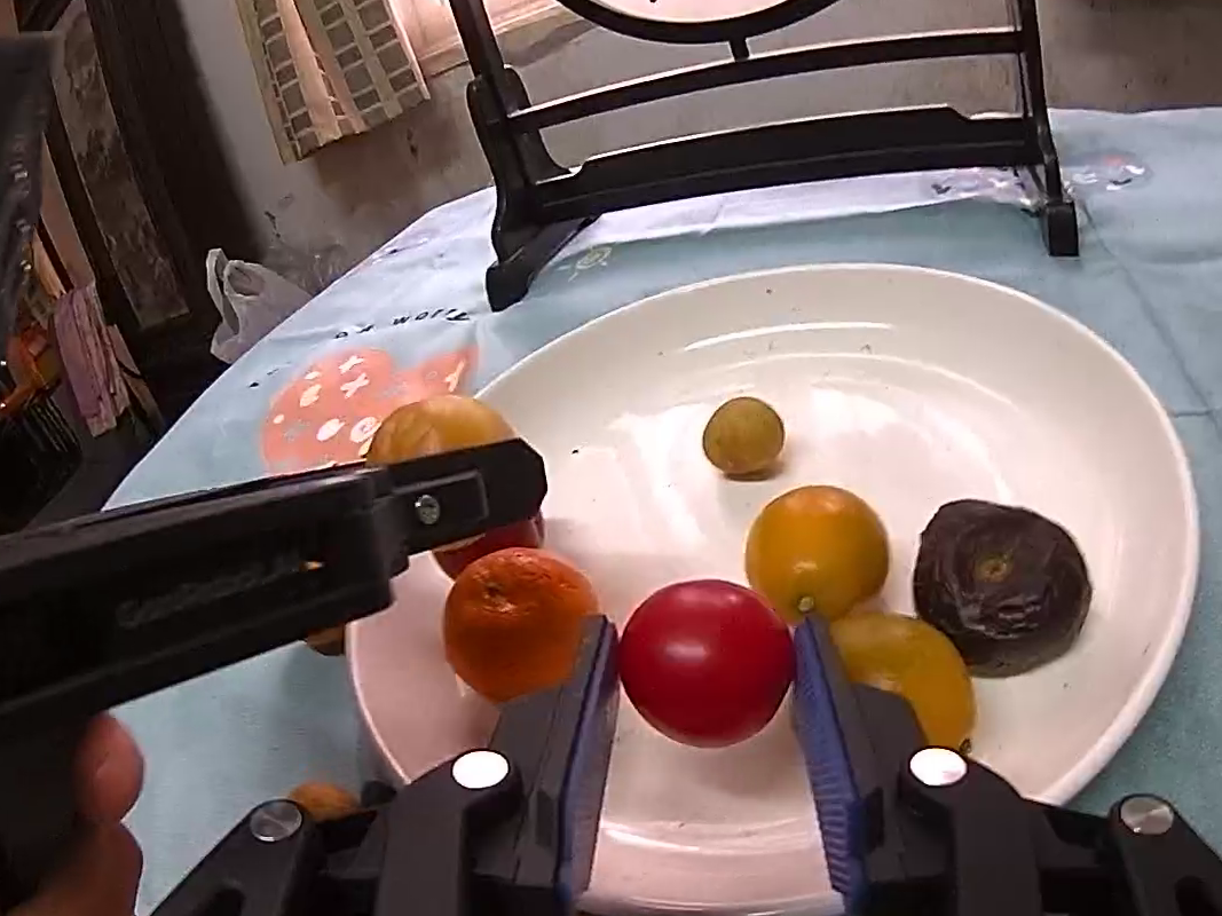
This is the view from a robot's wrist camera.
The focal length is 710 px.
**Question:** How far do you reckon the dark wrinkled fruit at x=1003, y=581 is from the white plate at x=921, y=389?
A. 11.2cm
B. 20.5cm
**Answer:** A

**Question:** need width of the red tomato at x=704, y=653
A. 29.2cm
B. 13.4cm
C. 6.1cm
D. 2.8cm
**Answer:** D

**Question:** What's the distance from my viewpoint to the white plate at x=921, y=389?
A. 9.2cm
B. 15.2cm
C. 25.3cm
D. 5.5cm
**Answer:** C

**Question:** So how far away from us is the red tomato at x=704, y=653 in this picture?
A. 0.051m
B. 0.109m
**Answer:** B

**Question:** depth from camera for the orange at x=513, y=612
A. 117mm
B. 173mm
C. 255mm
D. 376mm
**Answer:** B

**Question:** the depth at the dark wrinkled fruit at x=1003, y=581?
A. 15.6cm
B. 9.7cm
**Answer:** A

